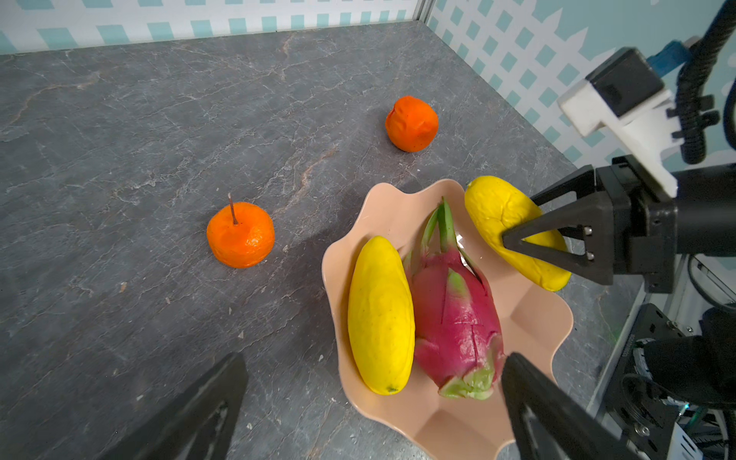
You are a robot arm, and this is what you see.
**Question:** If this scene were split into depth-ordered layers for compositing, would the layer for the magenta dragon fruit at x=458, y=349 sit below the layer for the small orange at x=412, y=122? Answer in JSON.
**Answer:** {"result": "no"}

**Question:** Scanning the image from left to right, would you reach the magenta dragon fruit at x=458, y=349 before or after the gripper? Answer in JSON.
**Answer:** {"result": "after"}

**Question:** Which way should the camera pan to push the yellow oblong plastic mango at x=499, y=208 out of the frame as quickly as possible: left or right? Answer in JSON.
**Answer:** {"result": "left"}

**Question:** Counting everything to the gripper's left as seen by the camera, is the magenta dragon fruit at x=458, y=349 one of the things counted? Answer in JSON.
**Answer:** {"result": "no"}

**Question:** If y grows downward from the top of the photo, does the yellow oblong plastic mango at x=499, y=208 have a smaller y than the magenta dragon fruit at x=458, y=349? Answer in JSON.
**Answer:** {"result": "yes"}

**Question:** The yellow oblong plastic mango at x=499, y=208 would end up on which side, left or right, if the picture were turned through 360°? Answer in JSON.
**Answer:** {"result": "right"}

